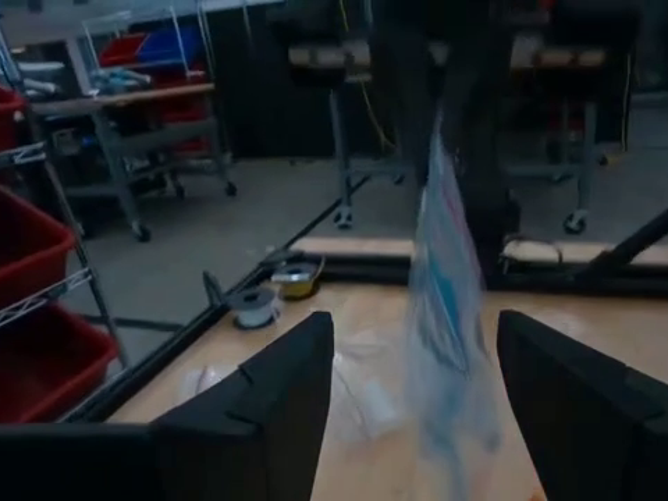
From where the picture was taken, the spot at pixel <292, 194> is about 165.6 in away.
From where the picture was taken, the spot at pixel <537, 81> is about 9.6 in away.
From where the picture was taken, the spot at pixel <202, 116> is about 168.4 in away.
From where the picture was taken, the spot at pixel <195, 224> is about 146.9 in away.
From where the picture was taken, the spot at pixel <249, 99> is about 197.2 in away.
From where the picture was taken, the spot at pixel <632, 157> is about 149.9 in away.
